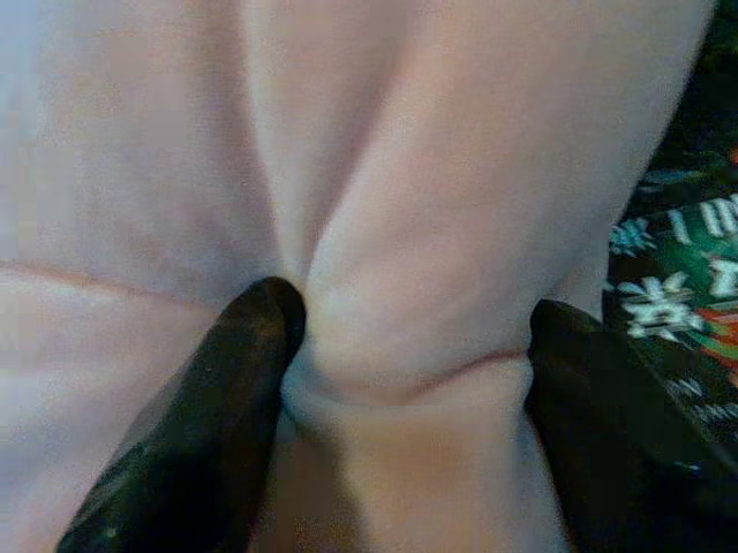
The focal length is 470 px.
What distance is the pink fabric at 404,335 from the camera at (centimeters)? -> 7.4 centimeters.
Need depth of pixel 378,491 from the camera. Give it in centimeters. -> 7.3 centimeters.
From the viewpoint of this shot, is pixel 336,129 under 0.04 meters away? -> Nope.
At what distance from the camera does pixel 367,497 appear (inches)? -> 2.9 inches.
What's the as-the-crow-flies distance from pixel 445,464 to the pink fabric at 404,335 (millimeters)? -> 21 millimeters.
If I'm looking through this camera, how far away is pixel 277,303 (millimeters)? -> 79 millimeters.
